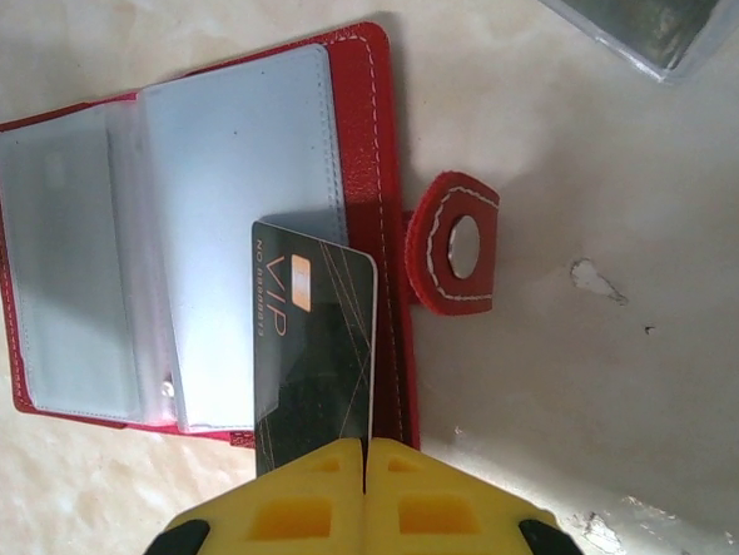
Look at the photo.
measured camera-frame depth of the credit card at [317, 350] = 10.2 cm.
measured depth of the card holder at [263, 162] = 11.8 cm.
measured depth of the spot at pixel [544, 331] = 10.3 cm.
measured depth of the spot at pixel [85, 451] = 17.7 cm.
